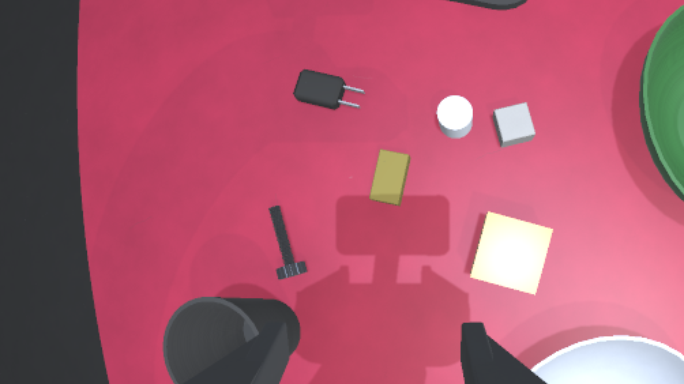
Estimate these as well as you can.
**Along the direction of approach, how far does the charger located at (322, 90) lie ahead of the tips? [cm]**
29.1

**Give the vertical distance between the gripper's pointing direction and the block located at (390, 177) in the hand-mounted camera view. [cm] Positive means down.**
-0.2

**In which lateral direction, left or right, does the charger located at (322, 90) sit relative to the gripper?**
left

